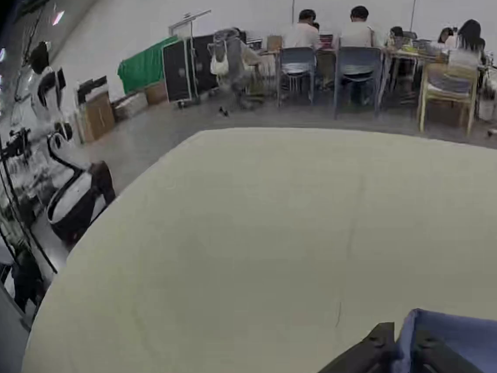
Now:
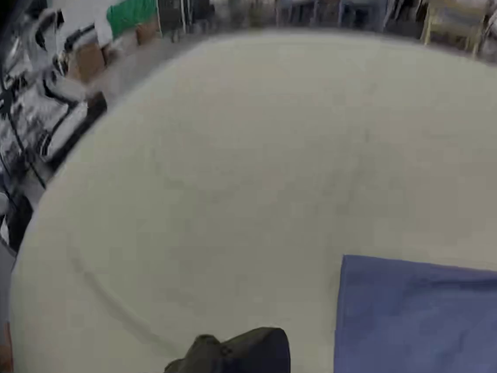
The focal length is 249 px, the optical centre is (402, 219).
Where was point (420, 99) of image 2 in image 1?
[401, 240]
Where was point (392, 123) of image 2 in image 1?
[366, 289]
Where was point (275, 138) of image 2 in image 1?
[247, 316]
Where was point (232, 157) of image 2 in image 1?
[209, 338]
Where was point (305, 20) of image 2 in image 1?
[304, 94]
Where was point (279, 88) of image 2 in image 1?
[253, 234]
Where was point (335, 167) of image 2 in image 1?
[305, 362]
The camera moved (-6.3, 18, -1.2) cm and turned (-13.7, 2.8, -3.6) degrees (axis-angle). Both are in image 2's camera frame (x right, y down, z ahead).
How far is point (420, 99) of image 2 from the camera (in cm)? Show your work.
Same point in image 1: (401, 240)
Lens distortion: too large to triangulate
Depth by eye ≈ 49.1 cm
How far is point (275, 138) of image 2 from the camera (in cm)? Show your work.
Same point in image 1: (247, 316)
Lens distortion: too large to triangulate
Depth by eye ≈ 33.6 cm
